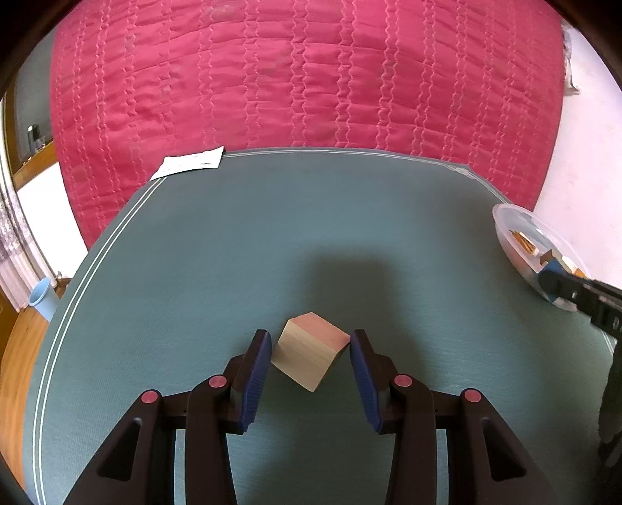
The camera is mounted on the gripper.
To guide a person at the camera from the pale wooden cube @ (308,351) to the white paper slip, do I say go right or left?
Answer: left
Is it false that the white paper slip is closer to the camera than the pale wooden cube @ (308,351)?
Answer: yes
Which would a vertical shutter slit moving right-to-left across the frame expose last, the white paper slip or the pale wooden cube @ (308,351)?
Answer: the white paper slip
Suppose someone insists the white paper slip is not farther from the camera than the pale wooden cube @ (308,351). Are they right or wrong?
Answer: wrong
